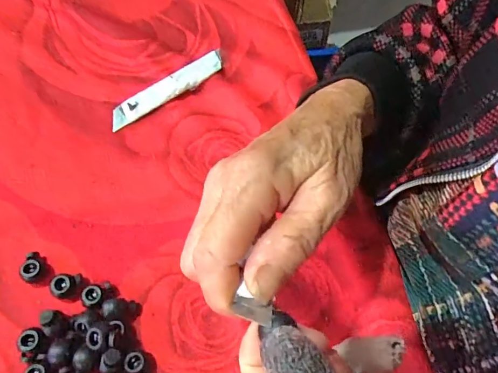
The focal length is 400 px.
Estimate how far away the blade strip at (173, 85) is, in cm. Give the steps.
Edge pixels: (112, 121), (221, 59)
Real size ≈ 10.0 cm
Size in the image = √((221 − 112)² + (121 − 59)²) = 125 px
Distance = focal length × real size ÷ size in the image = 400 × 10.0 ÷ 125 = 32.0 cm
